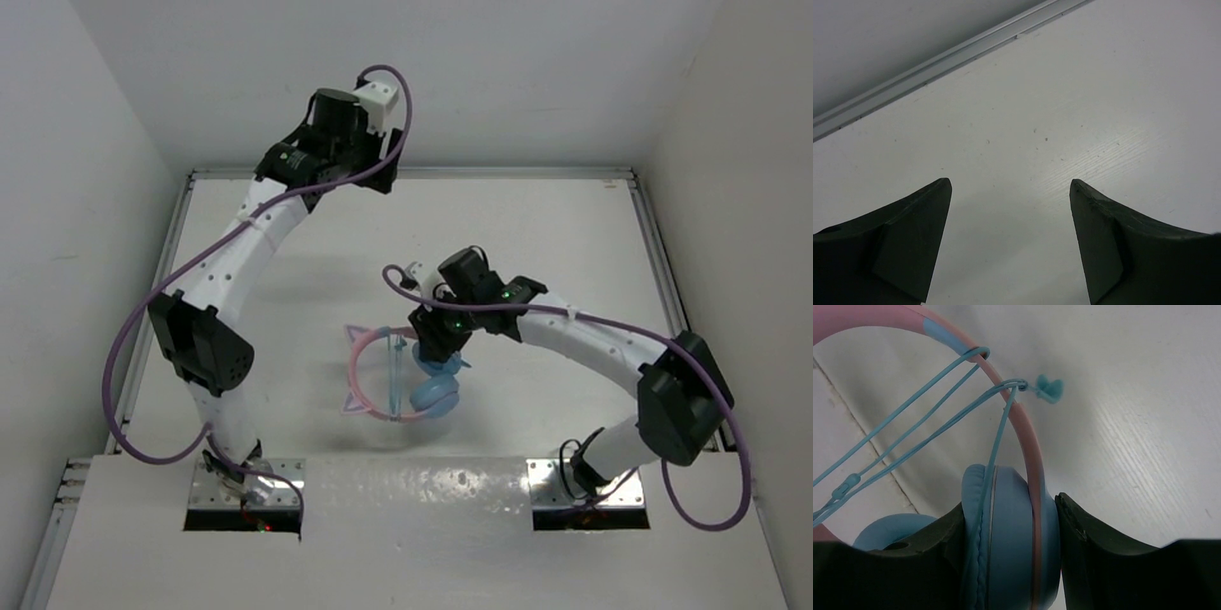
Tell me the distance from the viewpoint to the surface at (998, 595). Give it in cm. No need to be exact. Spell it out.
Ten centimetres
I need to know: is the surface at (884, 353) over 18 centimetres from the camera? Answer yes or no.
Yes
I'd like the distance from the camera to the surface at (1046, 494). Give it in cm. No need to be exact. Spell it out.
Twelve centimetres
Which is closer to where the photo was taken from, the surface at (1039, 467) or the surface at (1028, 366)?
The surface at (1039, 467)
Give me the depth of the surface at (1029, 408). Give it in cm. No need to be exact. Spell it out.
Twenty-four centimetres
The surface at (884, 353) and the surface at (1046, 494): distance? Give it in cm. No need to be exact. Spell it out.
Twenty-five centimetres
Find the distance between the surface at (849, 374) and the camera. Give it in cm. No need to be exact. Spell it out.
Twenty-eight centimetres
